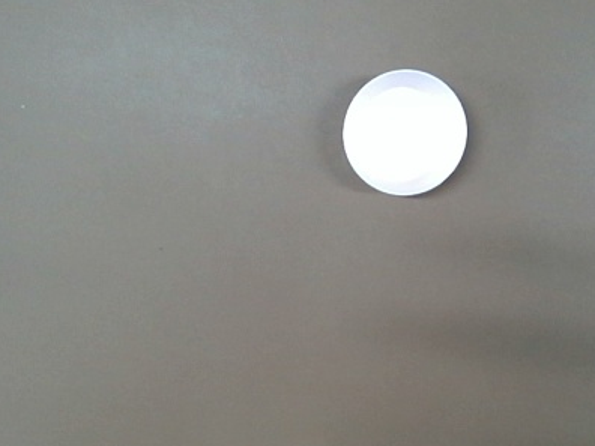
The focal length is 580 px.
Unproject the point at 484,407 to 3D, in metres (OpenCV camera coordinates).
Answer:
(0.213, 0.210, 0.632)

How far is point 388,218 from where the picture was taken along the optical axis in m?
0.624

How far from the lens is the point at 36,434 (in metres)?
0.709

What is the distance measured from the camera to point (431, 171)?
58.8 centimetres

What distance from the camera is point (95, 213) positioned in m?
0.665

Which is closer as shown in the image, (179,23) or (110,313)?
(179,23)

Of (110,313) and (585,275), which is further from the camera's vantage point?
(110,313)

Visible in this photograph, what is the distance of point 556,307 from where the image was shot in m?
0.608

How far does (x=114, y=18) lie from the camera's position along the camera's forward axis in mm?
636

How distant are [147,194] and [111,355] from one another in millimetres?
193

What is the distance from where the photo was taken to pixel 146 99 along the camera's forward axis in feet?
2.105

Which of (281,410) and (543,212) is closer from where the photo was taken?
(543,212)

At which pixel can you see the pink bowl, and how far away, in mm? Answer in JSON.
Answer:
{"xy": [404, 131], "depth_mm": 601}

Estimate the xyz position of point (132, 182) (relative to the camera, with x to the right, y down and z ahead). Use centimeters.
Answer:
(-17.6, -4.2, 65.5)

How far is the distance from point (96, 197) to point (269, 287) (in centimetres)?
21.2

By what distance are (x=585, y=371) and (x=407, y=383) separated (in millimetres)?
199

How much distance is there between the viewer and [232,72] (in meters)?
0.627

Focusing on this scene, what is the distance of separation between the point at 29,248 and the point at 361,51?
1.394ft
